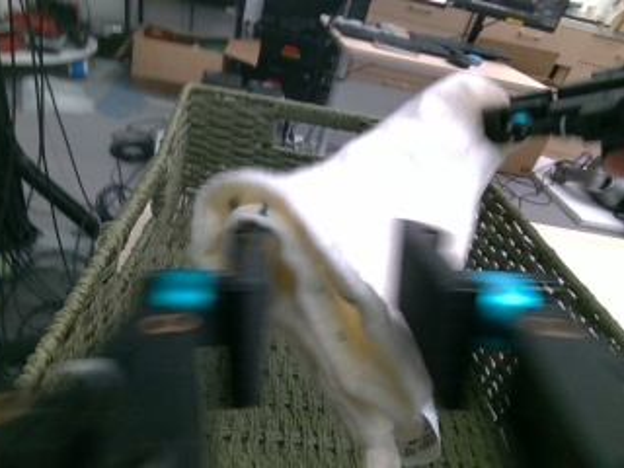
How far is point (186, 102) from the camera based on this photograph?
1.192ft

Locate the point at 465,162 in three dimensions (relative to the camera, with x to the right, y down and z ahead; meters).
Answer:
(0.092, -0.043, 0.260)

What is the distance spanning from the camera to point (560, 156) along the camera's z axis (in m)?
2.83

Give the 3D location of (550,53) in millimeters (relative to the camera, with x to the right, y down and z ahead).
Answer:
(1372, -1039, 2484)

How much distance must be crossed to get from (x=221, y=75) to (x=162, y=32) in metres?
0.99

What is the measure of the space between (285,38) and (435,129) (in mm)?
2669

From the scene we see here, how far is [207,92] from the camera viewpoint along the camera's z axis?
38.0 centimetres

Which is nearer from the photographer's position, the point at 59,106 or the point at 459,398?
the point at 459,398

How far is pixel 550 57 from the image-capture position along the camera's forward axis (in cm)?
249.1

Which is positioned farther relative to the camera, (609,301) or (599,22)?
(599,22)

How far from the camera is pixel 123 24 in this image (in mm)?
2678

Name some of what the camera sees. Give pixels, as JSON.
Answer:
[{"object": "cloth", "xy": [367, 225]}]

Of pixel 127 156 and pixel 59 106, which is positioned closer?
pixel 127 156

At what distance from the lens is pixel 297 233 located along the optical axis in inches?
4.02

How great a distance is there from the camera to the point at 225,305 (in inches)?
2.90

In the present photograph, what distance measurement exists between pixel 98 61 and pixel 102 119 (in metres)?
0.92

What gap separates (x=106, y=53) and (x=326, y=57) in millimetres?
1426

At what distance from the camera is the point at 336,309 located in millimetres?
101
